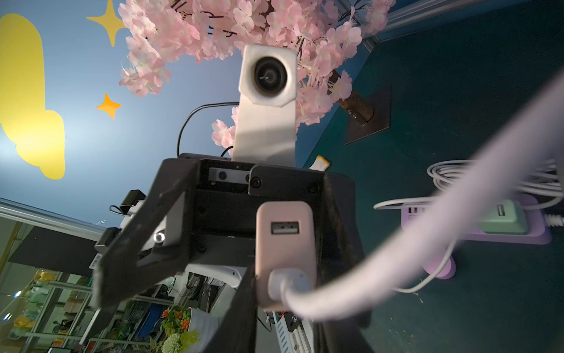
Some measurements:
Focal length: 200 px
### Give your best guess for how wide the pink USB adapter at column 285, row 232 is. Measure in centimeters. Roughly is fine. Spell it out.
Three centimetres

